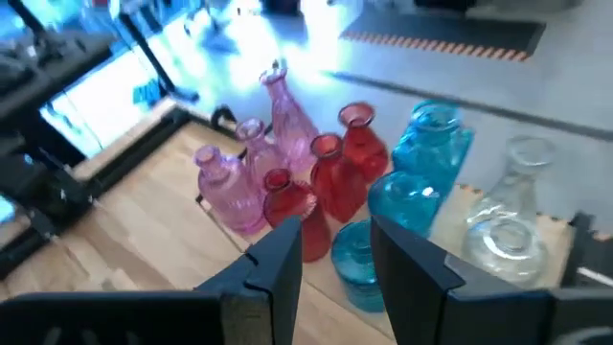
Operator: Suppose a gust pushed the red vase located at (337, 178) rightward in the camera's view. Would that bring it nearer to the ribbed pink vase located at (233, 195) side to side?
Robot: No
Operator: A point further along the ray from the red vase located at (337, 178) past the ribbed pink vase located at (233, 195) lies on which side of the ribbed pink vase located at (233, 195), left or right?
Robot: Left
